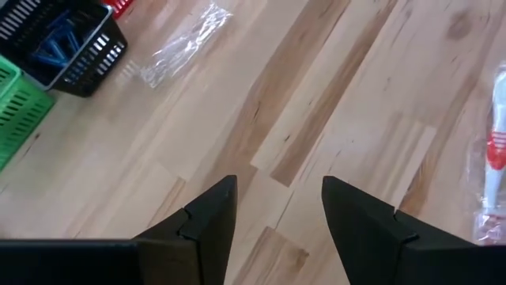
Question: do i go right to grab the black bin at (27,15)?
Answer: no

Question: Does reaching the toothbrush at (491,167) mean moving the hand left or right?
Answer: right

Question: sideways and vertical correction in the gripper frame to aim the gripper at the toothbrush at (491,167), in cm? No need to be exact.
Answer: right by 19 / down by 3

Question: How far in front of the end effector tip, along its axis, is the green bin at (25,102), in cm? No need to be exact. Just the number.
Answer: 19

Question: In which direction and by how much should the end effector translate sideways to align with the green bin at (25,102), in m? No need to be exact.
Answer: left by 0.27

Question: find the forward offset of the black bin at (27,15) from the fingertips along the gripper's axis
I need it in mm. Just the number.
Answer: 271

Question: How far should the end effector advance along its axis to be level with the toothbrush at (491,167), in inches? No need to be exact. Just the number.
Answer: 4

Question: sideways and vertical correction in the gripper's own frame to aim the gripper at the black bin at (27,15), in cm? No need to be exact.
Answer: left by 31 / up by 10

